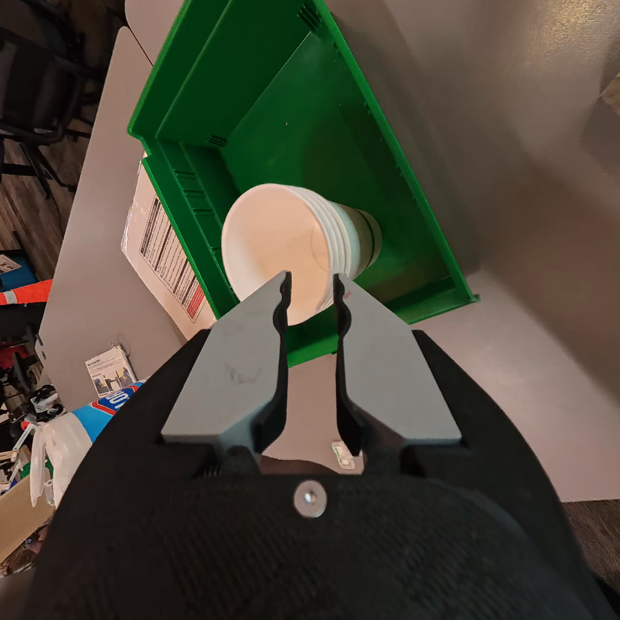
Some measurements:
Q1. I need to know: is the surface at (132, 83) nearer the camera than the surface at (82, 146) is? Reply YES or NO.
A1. YES.

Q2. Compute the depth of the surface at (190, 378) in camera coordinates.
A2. The surface at (190, 378) sits about 7.8 cm away.

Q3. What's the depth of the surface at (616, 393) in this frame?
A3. I'd estimate 21.0 cm.

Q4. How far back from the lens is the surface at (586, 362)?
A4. Roughly 21.5 cm.

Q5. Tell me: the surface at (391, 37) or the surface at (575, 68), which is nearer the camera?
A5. Going with the surface at (575, 68).

